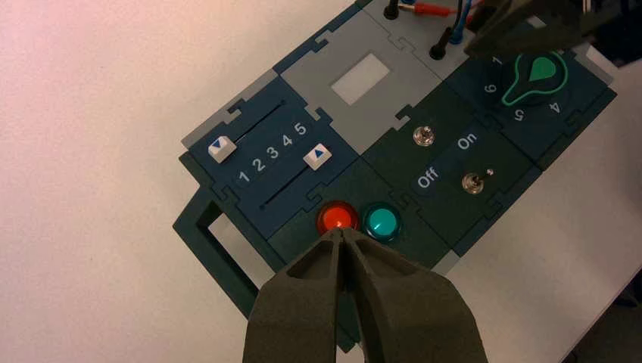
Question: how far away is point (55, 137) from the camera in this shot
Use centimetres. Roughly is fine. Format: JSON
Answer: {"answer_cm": 36}

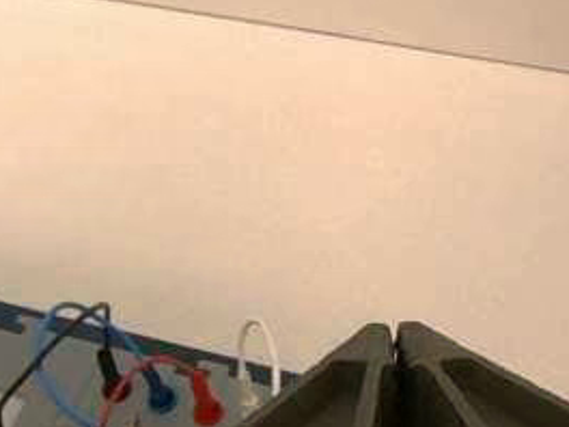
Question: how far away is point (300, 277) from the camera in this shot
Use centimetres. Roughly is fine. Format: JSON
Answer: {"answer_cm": 58}

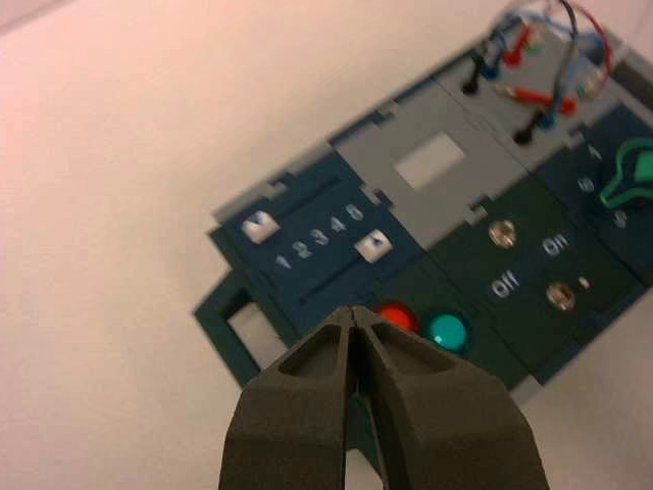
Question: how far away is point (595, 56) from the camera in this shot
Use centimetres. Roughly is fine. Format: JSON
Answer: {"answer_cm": 36}

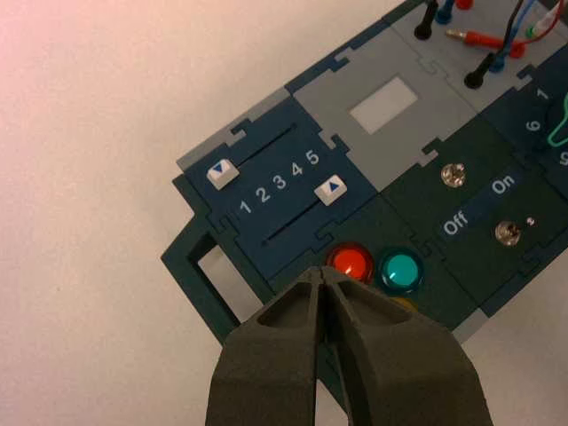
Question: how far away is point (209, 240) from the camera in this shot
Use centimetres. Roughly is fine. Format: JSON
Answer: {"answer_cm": 27}

